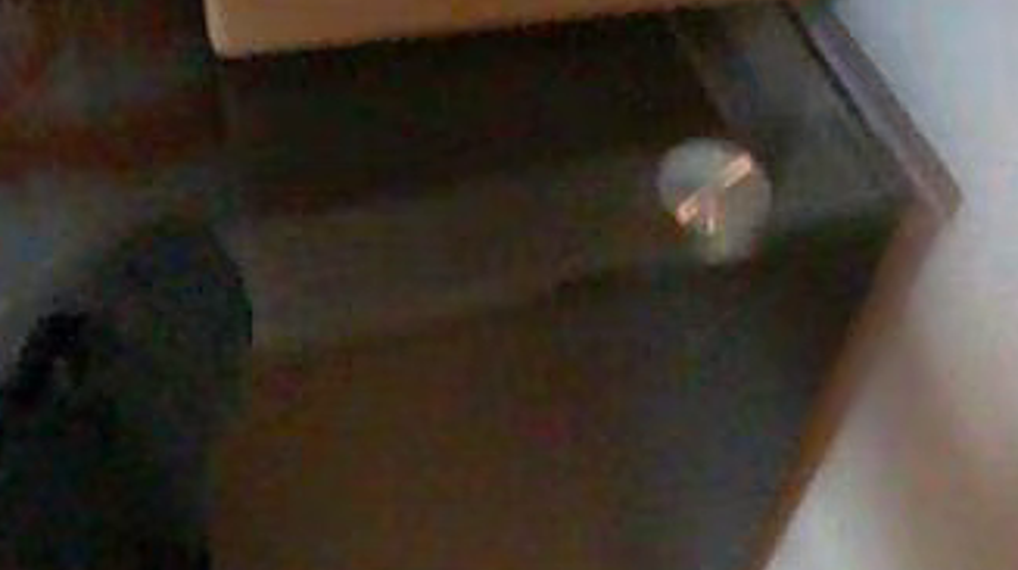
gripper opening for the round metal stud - 2.7 cm
